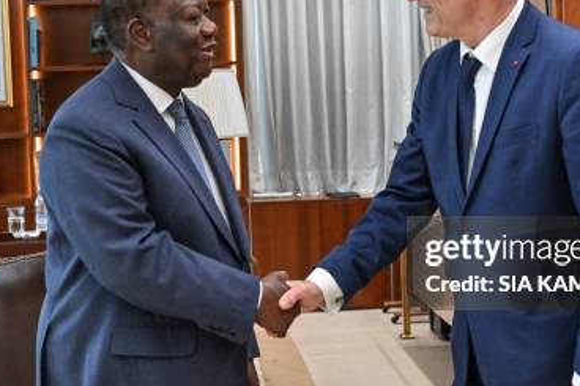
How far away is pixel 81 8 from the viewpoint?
7308 millimetres

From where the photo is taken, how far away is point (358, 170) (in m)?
7.75

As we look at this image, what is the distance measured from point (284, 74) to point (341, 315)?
1731 millimetres

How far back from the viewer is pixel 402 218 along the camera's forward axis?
243 centimetres

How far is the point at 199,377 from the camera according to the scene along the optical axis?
1.99 meters

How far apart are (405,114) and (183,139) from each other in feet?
18.9

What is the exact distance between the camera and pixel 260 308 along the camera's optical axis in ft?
6.90

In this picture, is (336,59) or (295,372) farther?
(336,59)

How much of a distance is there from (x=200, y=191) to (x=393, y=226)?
576 mm

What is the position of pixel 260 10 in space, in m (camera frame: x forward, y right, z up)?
(7.60, -0.20, 1.26)

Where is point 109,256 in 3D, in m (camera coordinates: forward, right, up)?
(1.86, -0.30, -0.10)

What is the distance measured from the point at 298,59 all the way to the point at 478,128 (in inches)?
223

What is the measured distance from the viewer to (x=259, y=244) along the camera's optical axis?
7.22 meters

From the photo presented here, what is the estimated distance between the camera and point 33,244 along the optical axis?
4279mm

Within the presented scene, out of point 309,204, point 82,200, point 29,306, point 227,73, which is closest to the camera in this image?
point 82,200

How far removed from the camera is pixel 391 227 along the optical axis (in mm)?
2440

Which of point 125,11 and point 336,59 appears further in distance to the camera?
point 336,59

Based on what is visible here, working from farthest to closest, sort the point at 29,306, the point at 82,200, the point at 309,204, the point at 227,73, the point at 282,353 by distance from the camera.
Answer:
the point at 309,204, the point at 282,353, the point at 227,73, the point at 29,306, the point at 82,200

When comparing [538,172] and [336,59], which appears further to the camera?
[336,59]

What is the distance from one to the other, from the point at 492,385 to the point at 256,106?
5.73m

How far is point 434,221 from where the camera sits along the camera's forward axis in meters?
2.92

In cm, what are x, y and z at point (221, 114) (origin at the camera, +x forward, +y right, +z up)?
(498, -31, 35)

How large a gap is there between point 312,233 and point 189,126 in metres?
5.11
